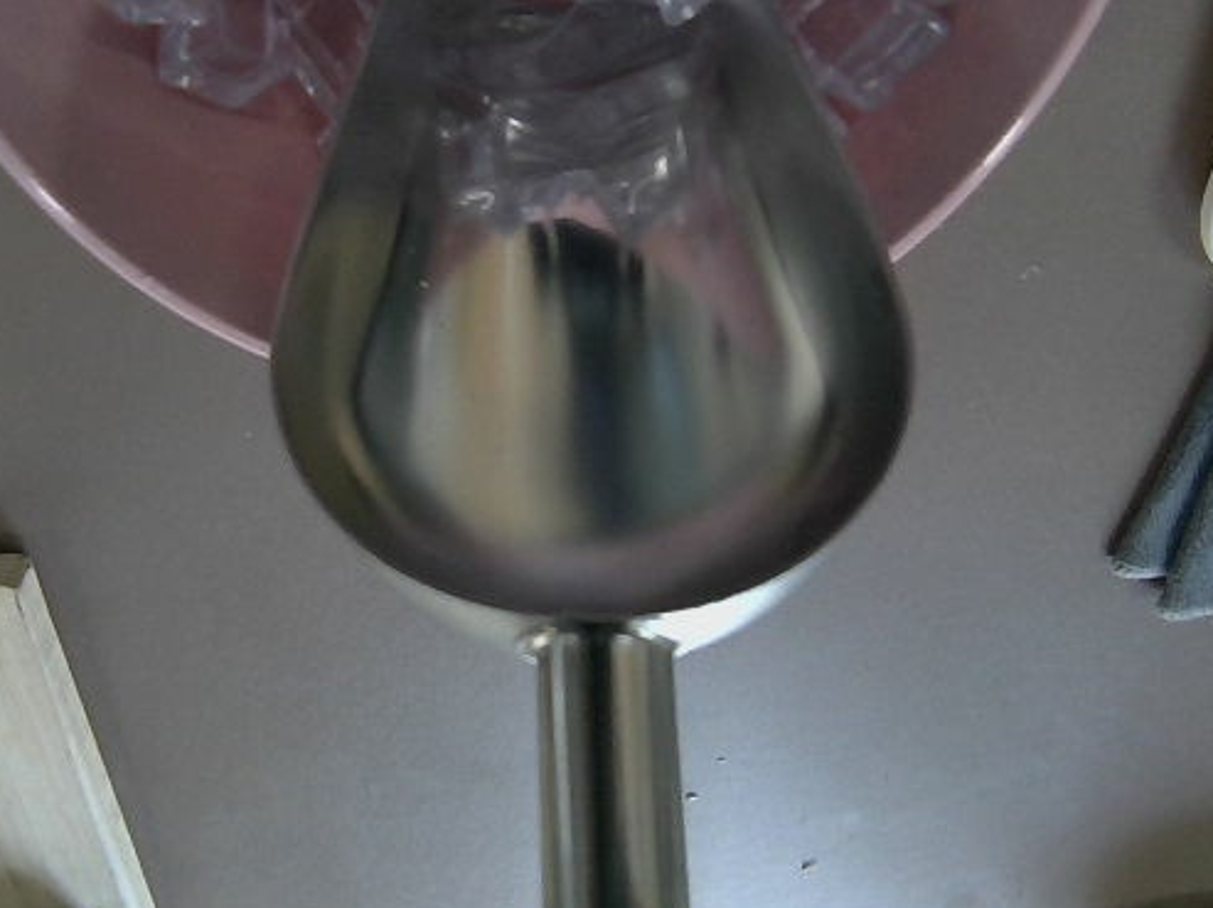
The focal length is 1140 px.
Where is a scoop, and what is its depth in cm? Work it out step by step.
Pixel: (594, 345)
Opposite edges: (274, 371), (808, 558)
Size in the image = sqrt((808 - 274)**2 + (558 - 371)**2) = 566 px
Physical size ~ 7.6 cm
Distance = focal length * physical size / size in the image = 1140 * 7.6 / 566 = 15.3 cm
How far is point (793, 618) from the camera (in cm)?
39.9
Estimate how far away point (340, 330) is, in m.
0.155
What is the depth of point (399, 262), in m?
0.157
